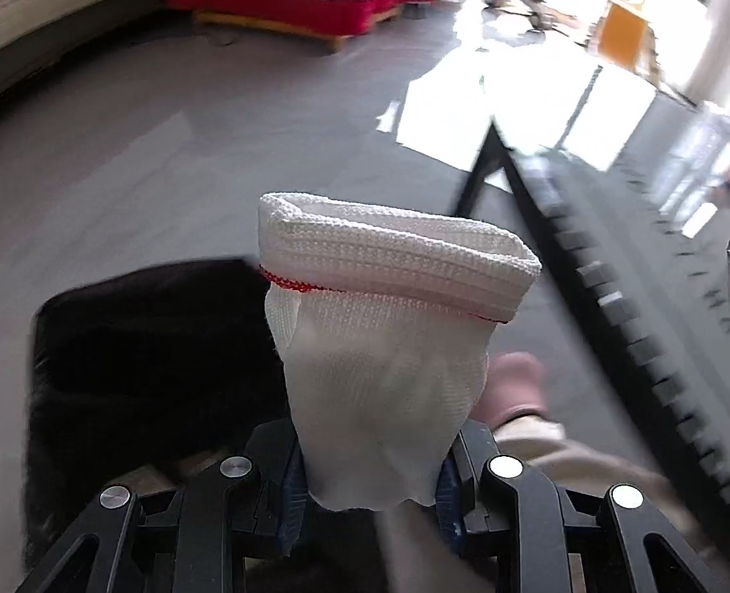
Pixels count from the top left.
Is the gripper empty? No, it is holding a piece of white knitted fabric.
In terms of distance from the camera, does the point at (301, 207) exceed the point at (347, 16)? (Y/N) N.
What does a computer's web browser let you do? It lets you open and view websites on the internet.
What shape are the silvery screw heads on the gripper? Round
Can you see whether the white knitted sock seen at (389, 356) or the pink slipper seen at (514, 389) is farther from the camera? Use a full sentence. Seen from the camera, of the white knitted sock seen at (389, 356) and the pink slipper seen at (514, 389) the further one is the pink slipper.
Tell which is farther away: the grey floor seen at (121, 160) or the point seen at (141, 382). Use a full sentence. In this photo, of the grey floor seen at (121, 160) and the point seen at (141, 382), the more distant one is the grey floor.
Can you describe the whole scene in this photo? A dark gripper holds up a piece of white knitted fabric with a red line of stitching near its folded edge. Below it are a dark, soft-looking container and part of a person with a pink shoe or slipper, and a dark rack-like frame stands to the right. The floor is smooth and grey, with bright light reflecting off it near the top.
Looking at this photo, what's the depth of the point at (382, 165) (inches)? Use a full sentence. The point at (382, 165) lies at roughly 35.8in from the camera.
